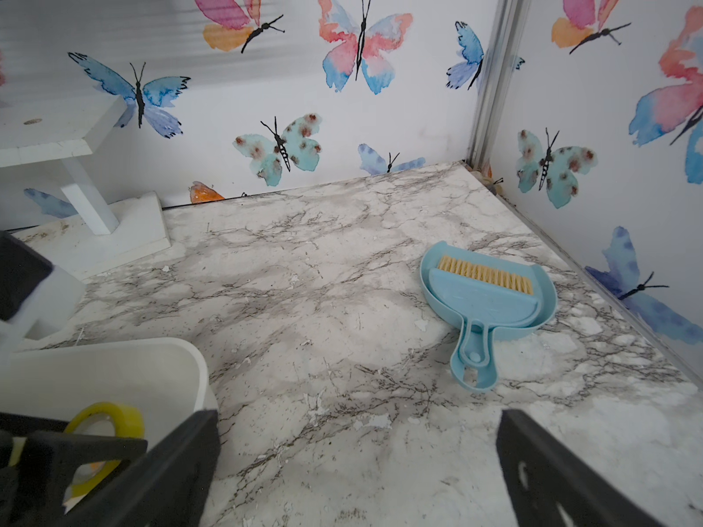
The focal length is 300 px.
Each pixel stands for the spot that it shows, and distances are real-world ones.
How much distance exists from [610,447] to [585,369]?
64mm

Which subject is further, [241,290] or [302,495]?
[241,290]

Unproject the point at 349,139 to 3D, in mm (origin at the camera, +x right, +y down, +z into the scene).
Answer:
(-3, -205, 522)

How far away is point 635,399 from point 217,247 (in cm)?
48.4

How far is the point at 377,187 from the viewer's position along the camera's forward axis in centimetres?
51.1

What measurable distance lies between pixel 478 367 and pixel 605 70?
37.5 centimetres

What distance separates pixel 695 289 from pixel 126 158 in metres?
0.754

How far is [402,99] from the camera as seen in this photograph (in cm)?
50.4

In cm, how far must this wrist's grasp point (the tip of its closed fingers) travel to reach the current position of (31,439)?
12.5

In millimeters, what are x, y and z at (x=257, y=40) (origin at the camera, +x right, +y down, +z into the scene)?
(-133, -293, 413)

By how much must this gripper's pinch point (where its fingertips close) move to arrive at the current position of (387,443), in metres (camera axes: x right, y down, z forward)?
(0.029, 0.087, 0.147)

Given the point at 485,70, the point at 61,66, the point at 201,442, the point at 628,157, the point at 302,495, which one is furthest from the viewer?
the point at 485,70

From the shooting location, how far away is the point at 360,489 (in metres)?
0.222

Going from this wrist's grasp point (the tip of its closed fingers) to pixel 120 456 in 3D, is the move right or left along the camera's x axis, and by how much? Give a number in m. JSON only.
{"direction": "left", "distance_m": 0.111}

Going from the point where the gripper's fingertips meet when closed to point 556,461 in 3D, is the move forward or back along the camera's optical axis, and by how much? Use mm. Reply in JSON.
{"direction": "back", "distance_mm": 24}

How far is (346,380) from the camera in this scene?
28.0 cm

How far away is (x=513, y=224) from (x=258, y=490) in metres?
0.428

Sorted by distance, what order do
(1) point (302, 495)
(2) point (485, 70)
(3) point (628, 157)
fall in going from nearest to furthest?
(1) point (302, 495), (3) point (628, 157), (2) point (485, 70)

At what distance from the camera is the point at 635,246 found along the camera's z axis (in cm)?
36.2

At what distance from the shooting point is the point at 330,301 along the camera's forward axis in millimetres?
344

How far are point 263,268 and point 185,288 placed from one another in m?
0.096

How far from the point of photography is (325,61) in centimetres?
44.7

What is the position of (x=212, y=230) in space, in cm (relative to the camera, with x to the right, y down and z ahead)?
(-20.8, -4.6, 44.1)

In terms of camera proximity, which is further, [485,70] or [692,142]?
[485,70]

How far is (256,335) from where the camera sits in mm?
315

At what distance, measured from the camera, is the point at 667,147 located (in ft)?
1.026

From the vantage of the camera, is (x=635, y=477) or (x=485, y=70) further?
(x=485, y=70)
